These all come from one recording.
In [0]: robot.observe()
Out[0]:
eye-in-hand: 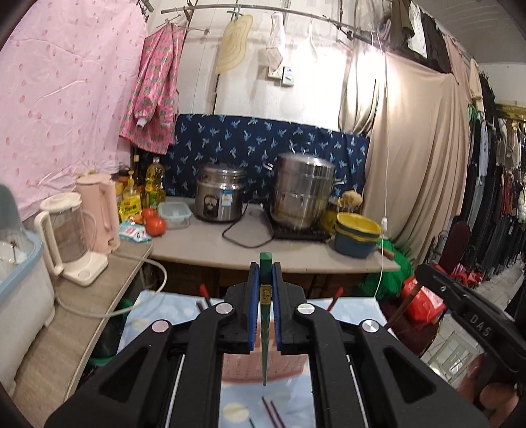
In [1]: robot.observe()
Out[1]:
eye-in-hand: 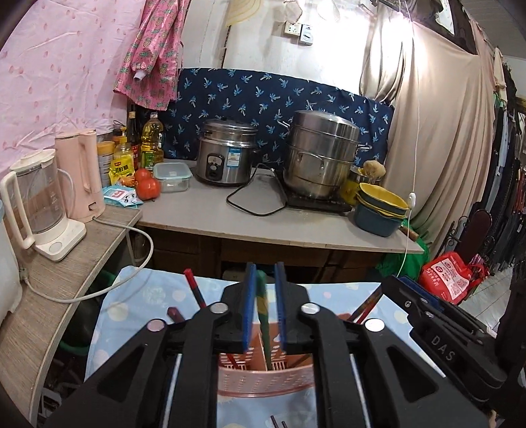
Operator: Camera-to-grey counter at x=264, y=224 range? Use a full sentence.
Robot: Looking through the camera, the grey counter at x=264, y=224 is about 0.650 metres away.
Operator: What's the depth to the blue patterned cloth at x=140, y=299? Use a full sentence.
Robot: The camera is separated from the blue patterned cloth at x=140, y=299 by 0.353 metres.
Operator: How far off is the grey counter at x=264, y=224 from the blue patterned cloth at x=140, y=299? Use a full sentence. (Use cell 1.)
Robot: The segment joining the blue patterned cloth at x=140, y=299 and the grey counter at x=264, y=224 has a length of 0.421 metres.
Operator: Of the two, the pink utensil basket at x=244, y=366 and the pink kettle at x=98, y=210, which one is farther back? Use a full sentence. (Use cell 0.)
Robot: Of the pink utensil basket at x=244, y=366 and the pink kettle at x=98, y=210, the one sitting further away is the pink kettle.
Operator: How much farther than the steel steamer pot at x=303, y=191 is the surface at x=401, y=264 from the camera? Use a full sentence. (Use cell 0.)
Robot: Along the optical axis, the surface at x=401, y=264 is offset behind the steel steamer pot at x=303, y=191 by 0.142 metres.
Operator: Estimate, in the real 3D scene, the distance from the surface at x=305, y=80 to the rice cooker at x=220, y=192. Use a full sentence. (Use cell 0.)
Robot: In the real scene, the surface at x=305, y=80 and the rice cooker at x=220, y=192 are separated by 0.905 metres, point to point.
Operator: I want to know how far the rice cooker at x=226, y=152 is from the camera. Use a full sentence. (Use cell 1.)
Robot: The range from the camera to the rice cooker at x=226, y=152 is 0.763 metres.
